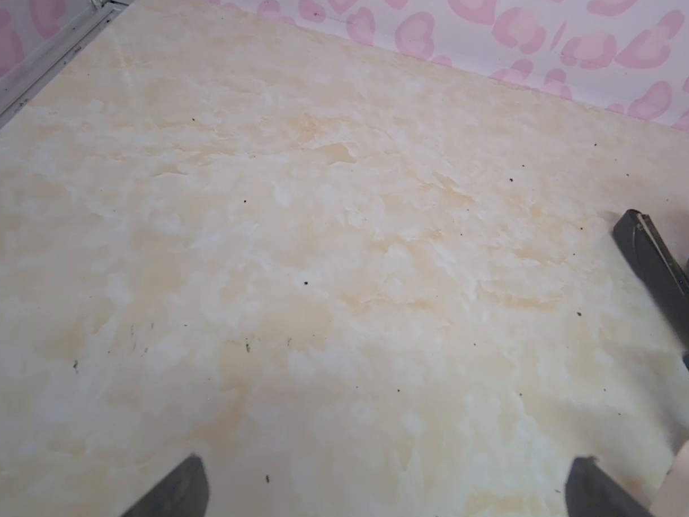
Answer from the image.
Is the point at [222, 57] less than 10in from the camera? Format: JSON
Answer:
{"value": false}
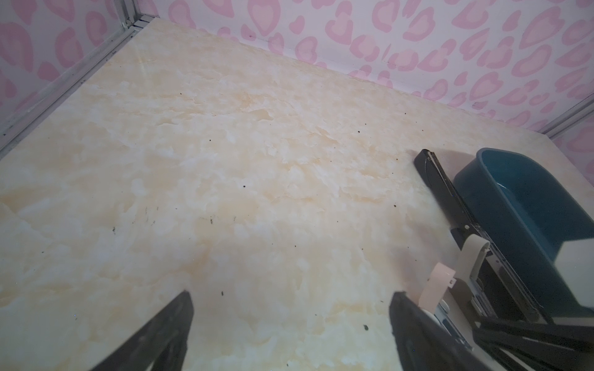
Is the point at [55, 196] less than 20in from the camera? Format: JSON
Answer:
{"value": true}
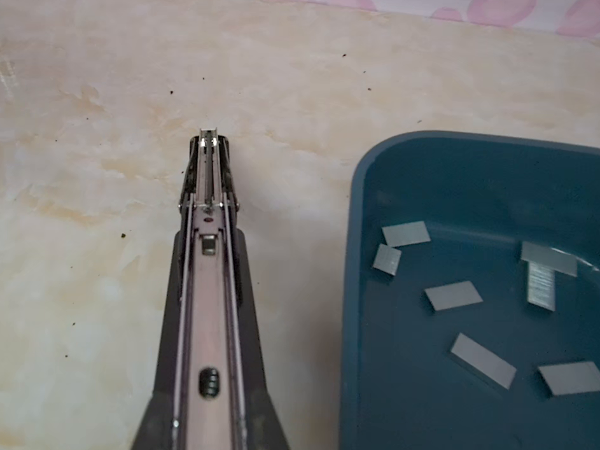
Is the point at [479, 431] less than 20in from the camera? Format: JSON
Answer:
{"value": true}
